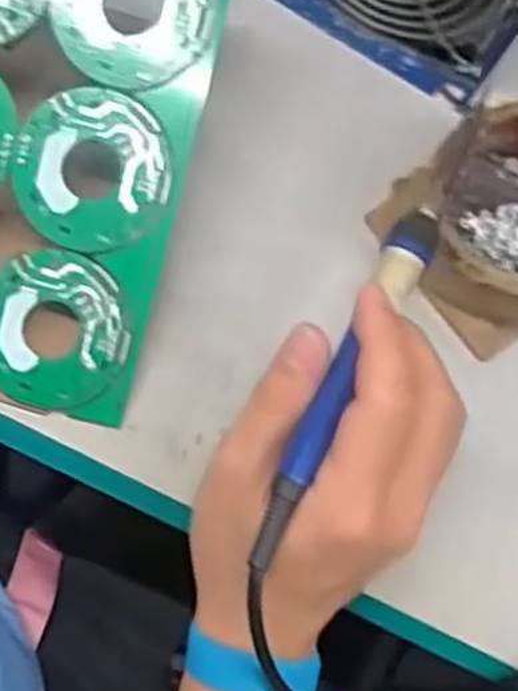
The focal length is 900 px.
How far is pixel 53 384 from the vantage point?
0.39 meters

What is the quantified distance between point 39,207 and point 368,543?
0.655 feet

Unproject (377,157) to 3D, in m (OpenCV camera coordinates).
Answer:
(0.054, -0.086, 0.433)

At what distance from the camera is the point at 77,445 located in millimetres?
396

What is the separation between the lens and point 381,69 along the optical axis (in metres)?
0.45

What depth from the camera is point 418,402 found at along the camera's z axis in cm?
32.1

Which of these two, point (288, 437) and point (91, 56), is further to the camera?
point (91, 56)

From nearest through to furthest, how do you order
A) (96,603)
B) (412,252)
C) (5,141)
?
(412,252)
(5,141)
(96,603)

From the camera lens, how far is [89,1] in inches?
15.29

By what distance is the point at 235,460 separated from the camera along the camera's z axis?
33.7 centimetres

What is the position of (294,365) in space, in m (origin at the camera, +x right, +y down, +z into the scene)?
(0.013, 0.008, 0.330)

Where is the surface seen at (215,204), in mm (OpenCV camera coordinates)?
(-21, -64, 422)

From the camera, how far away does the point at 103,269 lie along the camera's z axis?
0.40m

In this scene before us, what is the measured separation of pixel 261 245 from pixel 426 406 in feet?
0.43

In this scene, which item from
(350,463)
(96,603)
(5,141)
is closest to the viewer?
(350,463)

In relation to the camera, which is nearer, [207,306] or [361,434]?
[361,434]

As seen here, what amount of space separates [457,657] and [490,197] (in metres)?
0.21

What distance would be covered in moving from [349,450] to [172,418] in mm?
115

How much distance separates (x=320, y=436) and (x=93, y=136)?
17.0 centimetres

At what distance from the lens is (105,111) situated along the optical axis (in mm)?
394

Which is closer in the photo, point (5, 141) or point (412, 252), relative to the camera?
point (412, 252)

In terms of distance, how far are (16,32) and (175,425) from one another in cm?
18.3

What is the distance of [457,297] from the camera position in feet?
1.36
